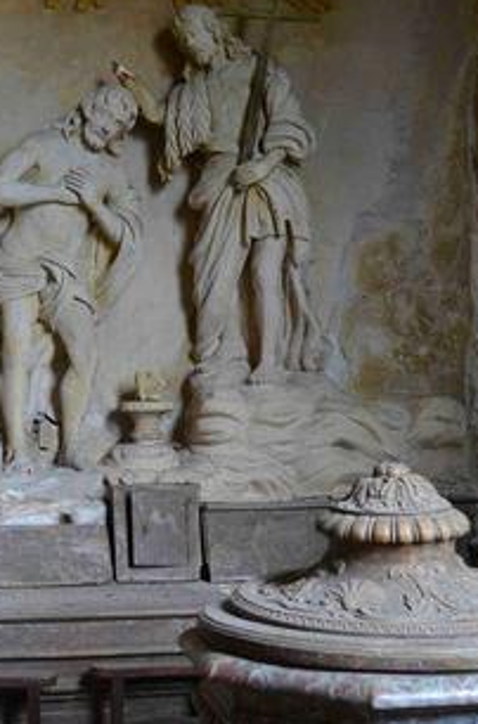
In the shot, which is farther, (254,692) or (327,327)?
(327,327)

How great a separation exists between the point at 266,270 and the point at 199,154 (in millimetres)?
587

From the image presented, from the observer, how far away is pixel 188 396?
5.39 meters

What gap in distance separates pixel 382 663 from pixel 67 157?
336 cm

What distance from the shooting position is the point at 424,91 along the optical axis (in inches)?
218

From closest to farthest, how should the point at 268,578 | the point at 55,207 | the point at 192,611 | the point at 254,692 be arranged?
1. the point at 254,692
2. the point at 268,578
3. the point at 192,611
4. the point at 55,207

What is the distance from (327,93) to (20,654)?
276cm

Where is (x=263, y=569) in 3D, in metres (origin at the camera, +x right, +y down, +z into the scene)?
(0.08, 0.71, 4.72)

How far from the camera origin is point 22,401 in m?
5.21

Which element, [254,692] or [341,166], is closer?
[254,692]

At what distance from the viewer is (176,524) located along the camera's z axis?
4.69 m

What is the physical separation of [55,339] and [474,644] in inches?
127

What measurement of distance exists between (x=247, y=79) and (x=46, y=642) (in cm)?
244

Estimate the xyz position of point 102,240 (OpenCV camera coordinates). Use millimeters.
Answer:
(-551, -494, 5404)

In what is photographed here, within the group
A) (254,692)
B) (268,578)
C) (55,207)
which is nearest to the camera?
(254,692)

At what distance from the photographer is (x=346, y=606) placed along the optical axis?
8.30ft

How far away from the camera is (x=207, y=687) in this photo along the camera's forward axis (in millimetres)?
2637

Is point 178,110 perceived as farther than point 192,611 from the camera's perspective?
Yes

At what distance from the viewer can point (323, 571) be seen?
2730 millimetres

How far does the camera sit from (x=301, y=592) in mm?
2646

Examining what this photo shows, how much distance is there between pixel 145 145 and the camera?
5609mm

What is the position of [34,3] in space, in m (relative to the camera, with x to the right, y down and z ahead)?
(-0.86, -1.51, 5.53)

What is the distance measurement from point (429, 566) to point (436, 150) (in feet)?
10.4
